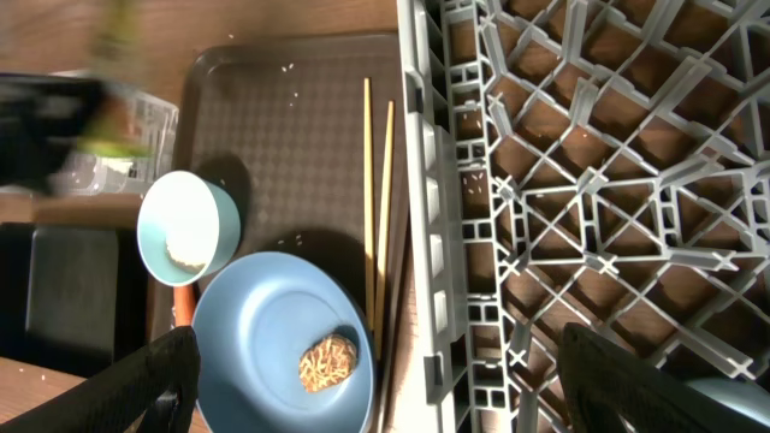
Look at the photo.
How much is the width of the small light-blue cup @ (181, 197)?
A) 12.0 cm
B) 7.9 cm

A)

